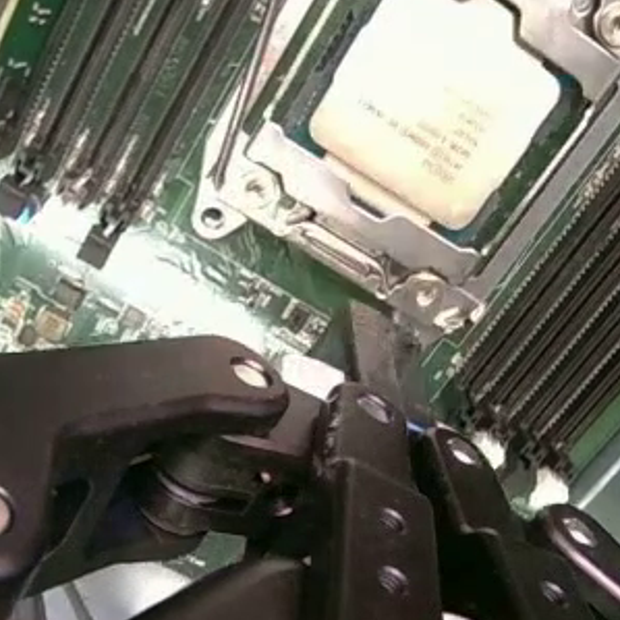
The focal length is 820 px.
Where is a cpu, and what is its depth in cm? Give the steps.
Position in the image: (436, 102)
Edges: (379, 185), (501, 5)
Size in pixels = √((501 − 379)² + (185 − 5)²) = 217 px
Real size ≈ 4.4 cm
Distance = focal length × real size / size in pixels = 820 × 4.4 / 217 = 16.6 cm
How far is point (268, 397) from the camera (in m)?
0.116
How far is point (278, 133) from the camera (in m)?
0.180
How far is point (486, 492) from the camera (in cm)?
12.0
